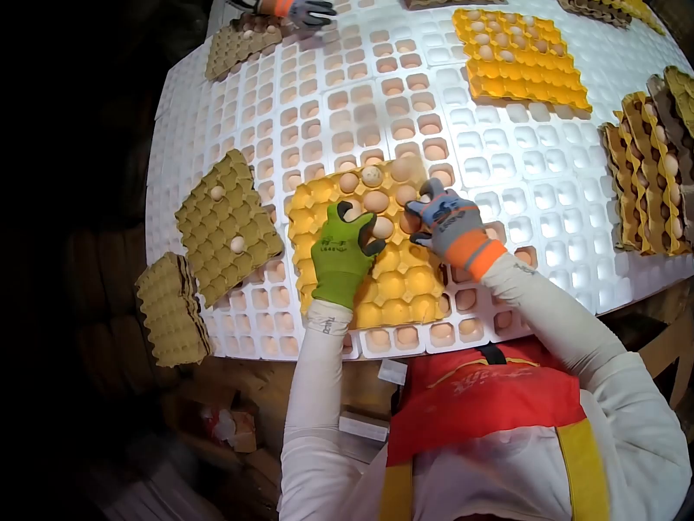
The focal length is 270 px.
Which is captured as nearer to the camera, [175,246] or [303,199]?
[303,199]

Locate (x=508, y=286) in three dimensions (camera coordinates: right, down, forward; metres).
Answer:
(0.198, 0.034, 0.283)

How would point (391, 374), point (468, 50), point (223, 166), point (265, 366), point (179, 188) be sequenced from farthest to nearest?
1. point (265, 366)
2. point (391, 374)
3. point (179, 188)
4. point (223, 166)
5. point (468, 50)

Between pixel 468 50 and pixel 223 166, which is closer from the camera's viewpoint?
pixel 468 50

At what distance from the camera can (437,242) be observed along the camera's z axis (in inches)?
13.78

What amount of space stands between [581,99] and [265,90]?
2.586 feet

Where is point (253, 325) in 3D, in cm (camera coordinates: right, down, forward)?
(-22.8, 15.5, 60.1)

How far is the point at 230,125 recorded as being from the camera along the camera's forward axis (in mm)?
629

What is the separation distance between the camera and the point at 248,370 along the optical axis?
157.8 cm

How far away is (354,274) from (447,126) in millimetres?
347

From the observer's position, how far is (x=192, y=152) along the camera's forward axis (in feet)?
2.239

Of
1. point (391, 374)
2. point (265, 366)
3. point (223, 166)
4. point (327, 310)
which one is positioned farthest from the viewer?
point (265, 366)

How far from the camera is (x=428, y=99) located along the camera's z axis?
1.629 ft

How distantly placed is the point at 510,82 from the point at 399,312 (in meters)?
0.523

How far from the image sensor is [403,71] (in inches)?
18.45

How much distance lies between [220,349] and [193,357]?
0.087 m

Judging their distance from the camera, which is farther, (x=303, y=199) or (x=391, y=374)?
(x=391, y=374)

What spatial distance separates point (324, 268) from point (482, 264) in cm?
21.9

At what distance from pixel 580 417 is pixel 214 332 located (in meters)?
0.779

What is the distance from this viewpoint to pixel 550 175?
1.282 ft

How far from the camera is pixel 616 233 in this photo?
0.337 m

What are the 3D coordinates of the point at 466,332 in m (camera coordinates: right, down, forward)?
(0.241, 0.148, 0.489)

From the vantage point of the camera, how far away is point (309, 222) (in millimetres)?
516
